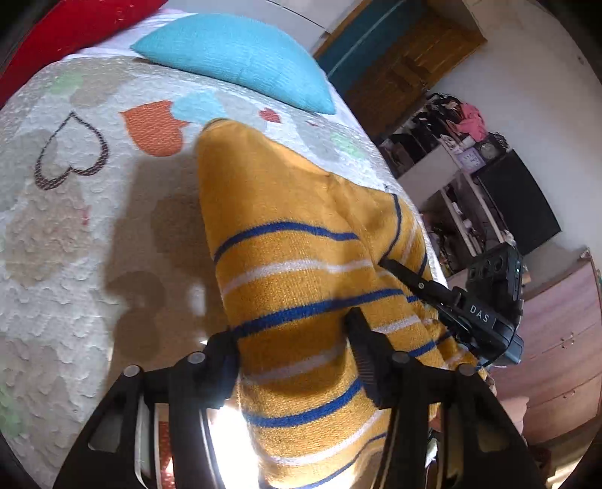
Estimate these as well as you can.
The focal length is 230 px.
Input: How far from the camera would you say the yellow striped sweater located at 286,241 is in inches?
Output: The depth is 4.4 inches.
